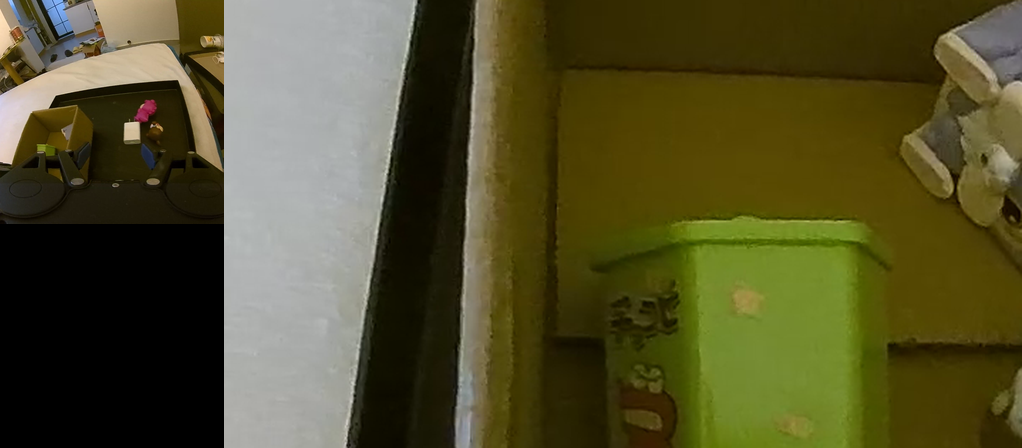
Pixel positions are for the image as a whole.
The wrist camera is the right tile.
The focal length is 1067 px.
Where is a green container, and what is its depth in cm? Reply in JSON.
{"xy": [739, 378], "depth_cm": 16.4}
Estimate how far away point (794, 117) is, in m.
0.228
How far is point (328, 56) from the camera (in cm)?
26.3
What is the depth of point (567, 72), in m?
0.236
